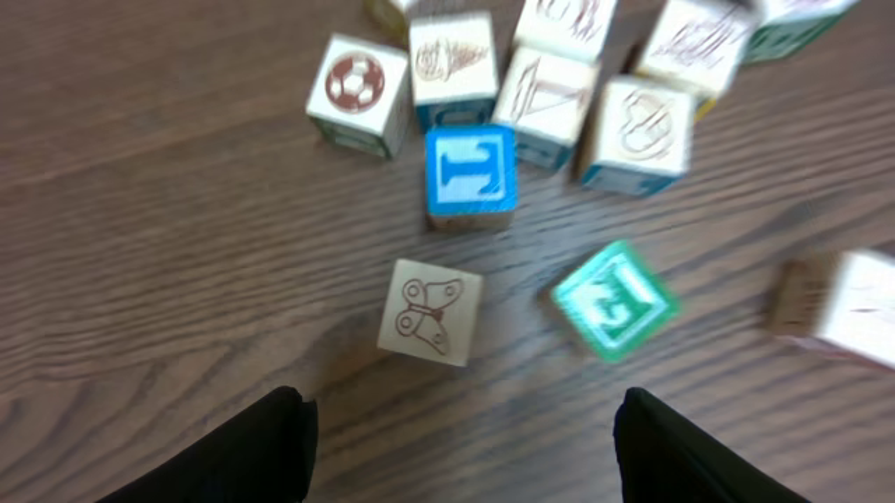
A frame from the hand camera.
Suppose the butterfly cube at (430, 310) is moved to where the green-faced cube at (613, 299) now sits. Which way does it go in the image, left or right? Return JSON. Answer: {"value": "right"}
To push the blue-faced cube at (470, 176) away from the green-faced cube at (613, 299), should I put my hand on the left or right side of the blue-faced cube at (470, 176), as seen from the camera? Return JSON. Answer: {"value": "right"}
If the picture were mirrored top-to-bottom, would the blue-faced cube at (470, 176) then sit nearer the top edge than the butterfly cube at (430, 310)? Return JSON. Answer: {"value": "no"}
